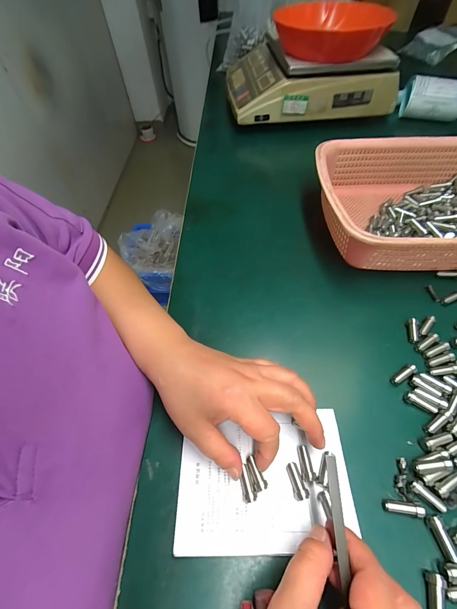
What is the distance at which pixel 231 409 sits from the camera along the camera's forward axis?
209 millimetres

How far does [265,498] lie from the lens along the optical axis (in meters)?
0.23

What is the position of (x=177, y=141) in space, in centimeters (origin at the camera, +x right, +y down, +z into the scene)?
(-41.1, -130.4, 224.9)

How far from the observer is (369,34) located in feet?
1.53

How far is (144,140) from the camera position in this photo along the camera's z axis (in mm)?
2315

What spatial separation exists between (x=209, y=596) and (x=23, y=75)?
1569mm

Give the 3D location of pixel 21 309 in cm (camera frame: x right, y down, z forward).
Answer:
(-13.8, 0.4, 18.7)

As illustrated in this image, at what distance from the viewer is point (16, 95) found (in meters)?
1.03

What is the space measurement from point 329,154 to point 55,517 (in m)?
0.49

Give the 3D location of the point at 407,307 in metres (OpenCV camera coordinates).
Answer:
(0.212, 0.004, 0.334)

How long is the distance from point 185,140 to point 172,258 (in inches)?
58.33

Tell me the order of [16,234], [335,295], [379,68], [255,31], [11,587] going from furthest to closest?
[255,31] > [379,68] > [335,295] > [16,234] > [11,587]

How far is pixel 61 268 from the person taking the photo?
0.716 ft

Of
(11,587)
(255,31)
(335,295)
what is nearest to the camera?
(11,587)

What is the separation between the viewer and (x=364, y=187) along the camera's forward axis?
45.9 centimetres

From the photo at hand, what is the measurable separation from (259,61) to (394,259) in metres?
0.60

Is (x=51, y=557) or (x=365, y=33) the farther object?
(x=365, y=33)

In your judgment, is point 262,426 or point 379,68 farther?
point 379,68

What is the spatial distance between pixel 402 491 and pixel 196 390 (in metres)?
0.19

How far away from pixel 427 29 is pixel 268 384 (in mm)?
1277

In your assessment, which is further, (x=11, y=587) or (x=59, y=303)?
(x=59, y=303)

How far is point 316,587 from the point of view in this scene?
0.16m

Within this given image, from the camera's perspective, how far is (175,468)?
0.795 feet
